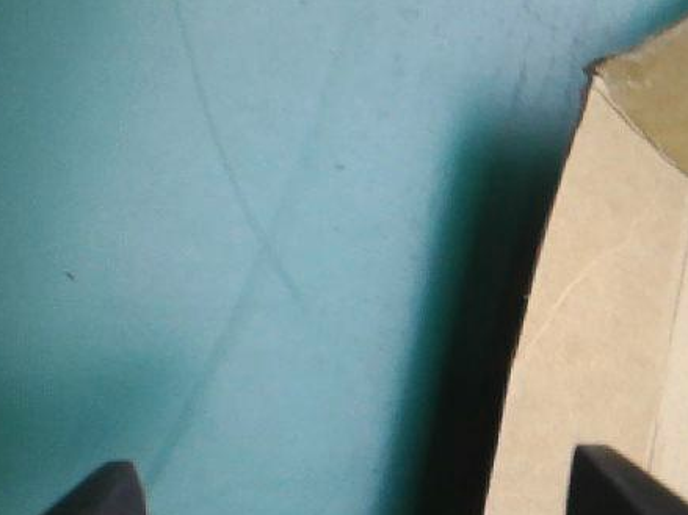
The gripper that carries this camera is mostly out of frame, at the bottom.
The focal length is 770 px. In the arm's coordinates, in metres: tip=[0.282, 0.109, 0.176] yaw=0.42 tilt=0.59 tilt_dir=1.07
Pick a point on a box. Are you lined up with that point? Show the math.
Box: pixel (687, 345)
Going straight down, the gripper lands at: (172, 419)
Gap right in the picture ≈ 0.206 m
Gap up in the picture ≈ 0.009 m
Picture right, in the arm's axes = (cos(yaw), sin(yaw)) = (cos(0.42), sin(0.42)) = (0.913, 0.408)
Picture up, in the arm's axes = (-sin(yaw), cos(yaw)) = (-0.408, 0.913)
Move = gap right * picture right + gap up * picture up = 0.206 * (0.913, 0.408) + 0.009 * (-0.408, 0.913) = (0.184, 0.092) m
Target = tip + move = (0.282, 0.109) + (0.184, 0.092) = (0.466, 0.201) m
Distance to move = sqrt(0.184^2 + 0.092^2) = 0.206 m
Lined up (within 0.02 m)? 0.206 >= 0.02, so no
